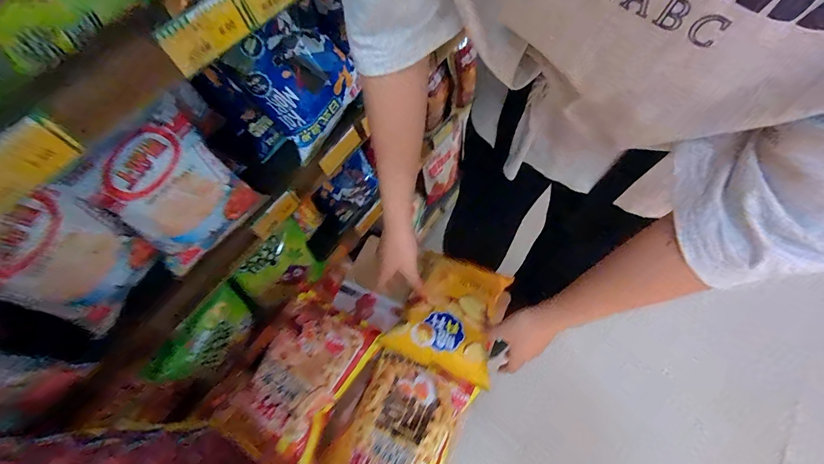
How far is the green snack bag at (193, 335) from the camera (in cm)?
57.1
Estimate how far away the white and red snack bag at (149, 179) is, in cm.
45.8
